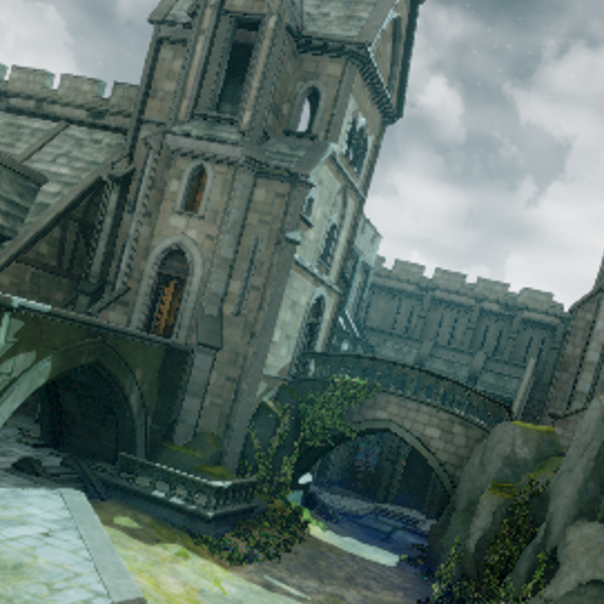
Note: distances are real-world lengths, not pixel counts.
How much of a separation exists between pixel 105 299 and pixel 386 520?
840 inches

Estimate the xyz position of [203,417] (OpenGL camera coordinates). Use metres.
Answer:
(-3.86, -4.70, -27.85)

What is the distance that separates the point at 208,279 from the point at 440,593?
1449 centimetres

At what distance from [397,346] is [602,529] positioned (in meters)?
30.7

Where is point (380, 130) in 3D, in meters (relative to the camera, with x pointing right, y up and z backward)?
(3.68, 7.66, -35.18)

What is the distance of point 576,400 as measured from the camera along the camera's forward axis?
2898cm

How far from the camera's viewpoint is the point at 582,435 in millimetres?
21431

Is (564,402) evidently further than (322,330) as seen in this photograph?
No

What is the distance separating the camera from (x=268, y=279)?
1095 inches

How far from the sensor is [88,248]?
33.0 metres

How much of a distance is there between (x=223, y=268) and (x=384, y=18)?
38.5 feet

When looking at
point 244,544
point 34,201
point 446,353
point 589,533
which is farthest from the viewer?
point 446,353

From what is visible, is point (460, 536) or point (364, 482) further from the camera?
point (364, 482)

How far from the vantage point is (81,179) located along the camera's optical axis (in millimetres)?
32663

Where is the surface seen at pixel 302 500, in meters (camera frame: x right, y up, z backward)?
(0.01, -9.50, -32.70)

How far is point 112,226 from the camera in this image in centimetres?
3180

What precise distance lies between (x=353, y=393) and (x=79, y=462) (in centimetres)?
1138

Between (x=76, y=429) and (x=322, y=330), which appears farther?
(x=322, y=330)

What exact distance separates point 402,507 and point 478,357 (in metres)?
11.9

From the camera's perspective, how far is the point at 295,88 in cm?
3076

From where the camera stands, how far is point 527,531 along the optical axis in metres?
22.0

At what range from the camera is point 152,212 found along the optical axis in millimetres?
29513

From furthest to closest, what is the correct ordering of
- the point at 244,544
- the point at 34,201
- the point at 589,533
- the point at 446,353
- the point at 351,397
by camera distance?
the point at 446,353, the point at 34,201, the point at 351,397, the point at 244,544, the point at 589,533
